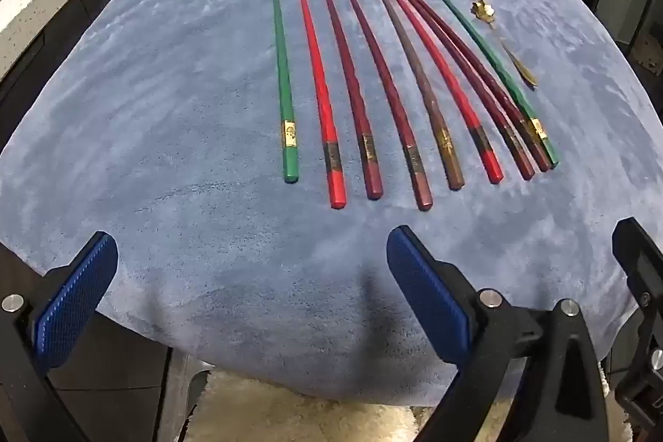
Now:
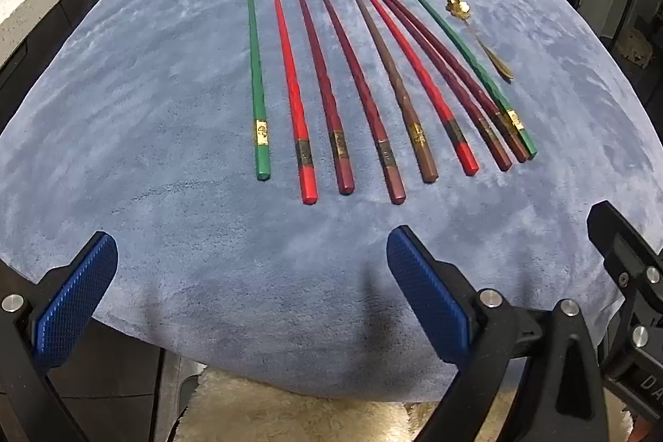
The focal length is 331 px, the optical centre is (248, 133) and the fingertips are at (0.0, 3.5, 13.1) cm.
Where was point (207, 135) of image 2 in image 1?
[233, 135]
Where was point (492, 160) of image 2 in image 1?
[516, 169]
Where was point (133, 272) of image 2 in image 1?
[156, 274]
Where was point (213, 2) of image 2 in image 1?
out of view
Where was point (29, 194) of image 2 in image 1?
[48, 190]
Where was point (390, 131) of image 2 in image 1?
[417, 136]
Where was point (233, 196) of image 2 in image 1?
[261, 199]
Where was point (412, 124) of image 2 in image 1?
[439, 129]
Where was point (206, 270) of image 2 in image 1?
[232, 274]
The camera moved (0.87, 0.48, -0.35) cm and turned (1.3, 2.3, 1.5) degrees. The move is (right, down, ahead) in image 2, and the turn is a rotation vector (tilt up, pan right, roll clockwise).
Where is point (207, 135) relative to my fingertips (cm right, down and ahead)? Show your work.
Same point in image 1: (233, 135)
Lens distortion: small
With the camera's turn undone = (233, 135) rotated by (-1.3, -2.3, -1.5) degrees = (220, 143)
Disparity in x = 220 - 207 = 13 px
Pixels from centre = 220 - 248 = -28 px
Depth = (focal length × move right - pixels from centre × move ahead) / disparity = (331 × 0.87 - (-28) × (-0.35)) / 13 = (287.97 - 9.8) / 13 = 278.17 / 13 = 21.4 cm
Right of the camera = (x - centre x) × depth / focal length = (207 - 248) × 21.4 / 331 = -2.7 cm
Down from the camera = (y - centre y) × depth / focal length = (135 - 133) × 21.4 / 331 = 0.1 cm
Offset = (right, down, depth) - fingertips = (-2.7, 0.1, 21.4) - (0.0, 3.5, 13.1) = (-2.7, -3.4, 8.3) cm
Is that point where the fingertips would close? no
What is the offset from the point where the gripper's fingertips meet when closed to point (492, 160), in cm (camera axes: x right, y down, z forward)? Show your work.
Same point in image 1: (516, 169)
Lens distortion: too large to triangulate
Depth ≈ 16.8 cm
Right of the camera ≈ 15.5 cm
Down from the camera ≈ 1.7 cm
Offset = (right, down, depth) - fingertips = (15.5, 1.7, 16.8) - (0.0, 3.5, 13.1) = (15.5, -1.8, 3.7) cm
Is that point where the fingertips would close? no
